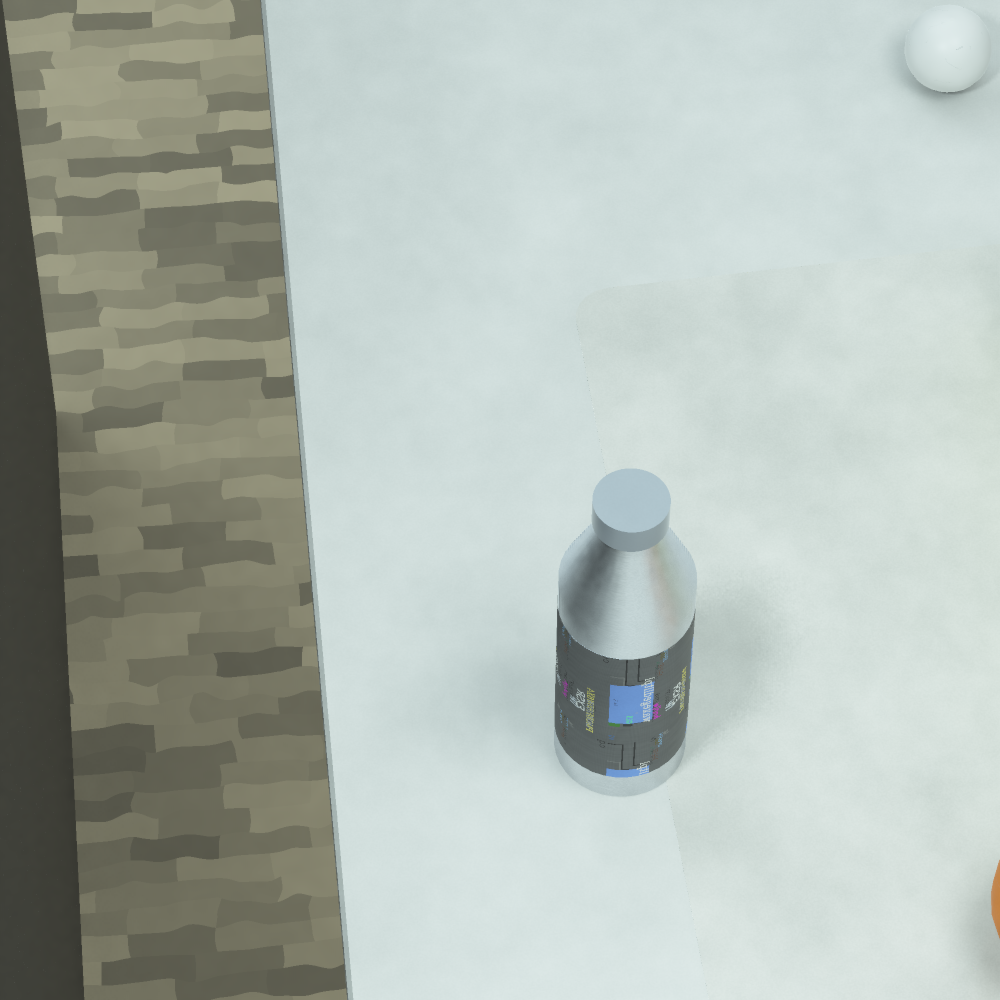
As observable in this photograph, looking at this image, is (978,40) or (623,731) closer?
(623,731)

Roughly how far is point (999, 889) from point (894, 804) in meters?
0.09

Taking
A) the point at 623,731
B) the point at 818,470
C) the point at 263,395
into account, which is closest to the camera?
the point at 623,731

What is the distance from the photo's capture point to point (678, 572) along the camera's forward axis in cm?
170.9

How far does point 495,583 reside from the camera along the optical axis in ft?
6.13

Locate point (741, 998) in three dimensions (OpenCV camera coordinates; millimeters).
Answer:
(96, 198, 1754)

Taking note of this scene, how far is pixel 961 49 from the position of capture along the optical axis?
6.551 ft

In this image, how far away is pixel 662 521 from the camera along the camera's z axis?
1.68 metres

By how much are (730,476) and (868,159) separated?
0.19 m

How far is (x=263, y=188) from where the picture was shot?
2.86 m

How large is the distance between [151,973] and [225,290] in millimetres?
495

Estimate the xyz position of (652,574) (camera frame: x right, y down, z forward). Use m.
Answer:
(0.059, 0.029, 1.698)

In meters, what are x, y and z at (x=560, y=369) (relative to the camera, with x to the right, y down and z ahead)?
(0.026, -0.057, 1.934)

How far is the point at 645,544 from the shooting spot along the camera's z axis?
1.68 meters

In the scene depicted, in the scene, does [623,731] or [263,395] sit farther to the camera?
[263,395]

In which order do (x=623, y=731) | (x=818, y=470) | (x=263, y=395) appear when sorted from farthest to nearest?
(x=263, y=395) → (x=818, y=470) → (x=623, y=731)

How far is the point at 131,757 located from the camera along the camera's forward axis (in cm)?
260.8

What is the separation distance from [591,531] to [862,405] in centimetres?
25.8

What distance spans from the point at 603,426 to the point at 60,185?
1.01 meters

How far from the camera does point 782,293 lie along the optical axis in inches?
77.12

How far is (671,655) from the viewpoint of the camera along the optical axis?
5.687ft

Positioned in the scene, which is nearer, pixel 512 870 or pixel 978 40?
pixel 512 870

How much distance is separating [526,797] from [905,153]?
384mm
